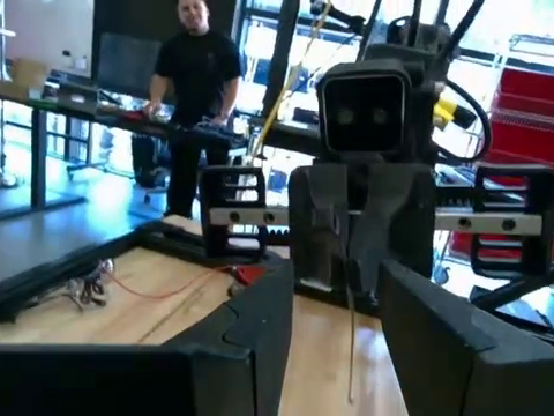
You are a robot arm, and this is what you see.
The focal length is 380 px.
Distance from camera: which is greater, the spot at (263, 183) or the spot at (157, 298)? Answer in JSON.
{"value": "spot at (157, 298)"}
Distance from camera: which is greater, the spot at (432, 363) or the spot at (316, 304)? Answer in JSON.
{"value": "spot at (316, 304)"}
Distance from camera: which is greater, the spot at (311, 41) or the spot at (137, 180)? Answer in JSON.
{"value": "spot at (137, 180)"}
From where this photo was taken, how far away is the spot at (117, 160)? Answer in cm. Answer in JSON.
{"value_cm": 398.1}
Say how far the spot at (316, 304) is from the spot at (157, 298). Answer in cm. Answer in JSON.
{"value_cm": 23.3}
